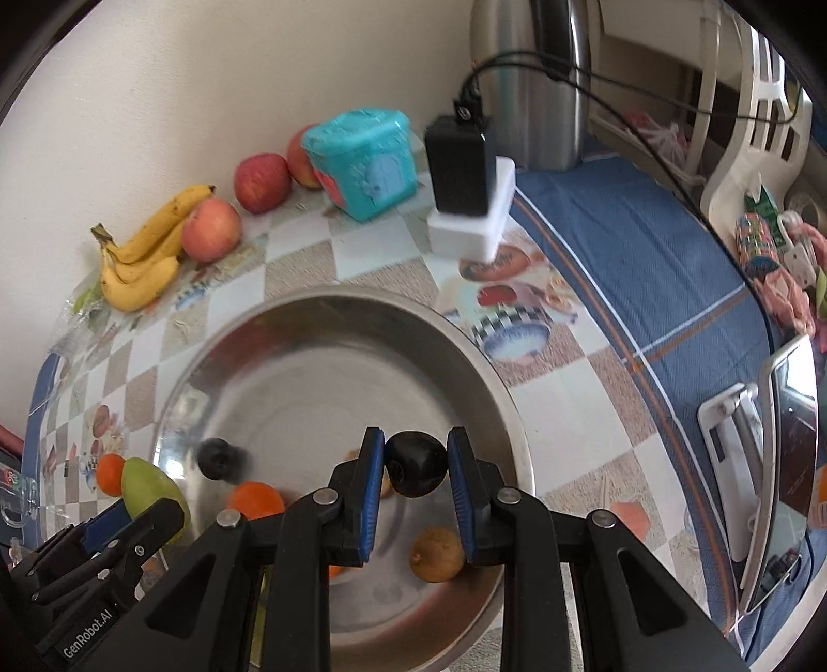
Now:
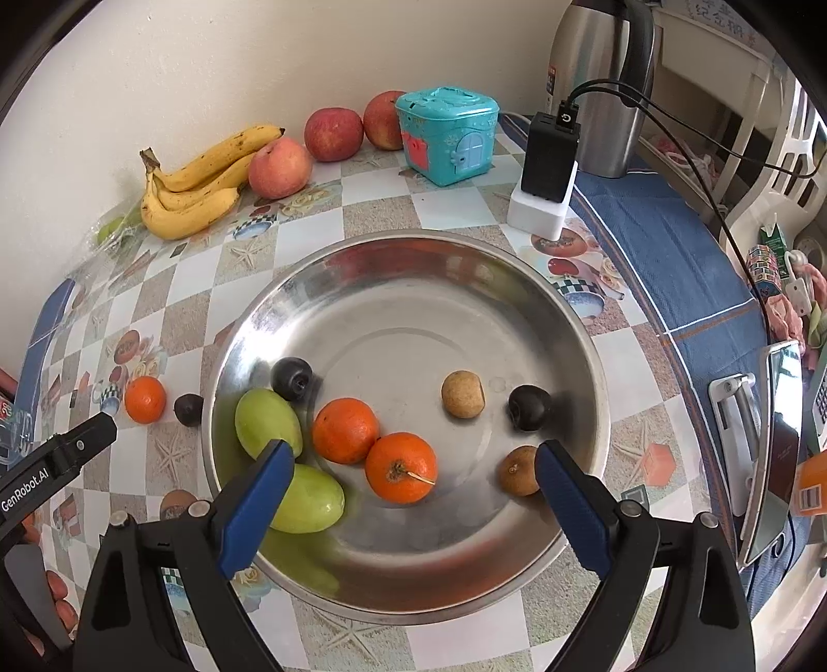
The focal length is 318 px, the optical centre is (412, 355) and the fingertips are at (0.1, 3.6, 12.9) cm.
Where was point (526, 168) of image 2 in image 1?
[436, 185]
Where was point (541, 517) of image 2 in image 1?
[467, 591]
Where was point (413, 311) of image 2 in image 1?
[323, 378]
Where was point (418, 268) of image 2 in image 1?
[325, 327]
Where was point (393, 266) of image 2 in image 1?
[298, 331]
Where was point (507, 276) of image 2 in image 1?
[410, 324]
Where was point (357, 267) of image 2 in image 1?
[265, 338]
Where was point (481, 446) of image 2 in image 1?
[393, 525]
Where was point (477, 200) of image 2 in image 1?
[401, 230]
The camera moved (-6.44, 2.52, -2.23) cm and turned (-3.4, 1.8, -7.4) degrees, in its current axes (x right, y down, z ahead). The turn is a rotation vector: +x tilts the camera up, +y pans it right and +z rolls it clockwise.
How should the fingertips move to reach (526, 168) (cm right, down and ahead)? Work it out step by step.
Match in image 1: (436, 185)
Lens distortion: too large to triangulate
Depth by eye ≈ 20.5 cm
Right of the camera ≈ 9.0 cm
Down from the camera ≈ -14.6 cm
Offset = (right, down, depth) - fingertips = (9.0, -14.6, 20.5) - (0.1, 3.6, 12.9) = (8.9, -18.2, 7.6) cm
Is that point where the fingertips would close? no
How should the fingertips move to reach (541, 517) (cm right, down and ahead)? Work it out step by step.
Match in image 1: (467, 591)
Lens distortion: too large to triangulate
Depth by eye ≈ 13.9 cm
Right of the camera ≈ 6.7 cm
Down from the camera ≈ 8.3 cm
Offset = (right, down, depth) - fingertips = (6.7, 8.3, 13.9) - (0.1, 3.6, 12.9) = (6.6, 4.7, 1.0) cm
Is that point where the fingertips would close? no
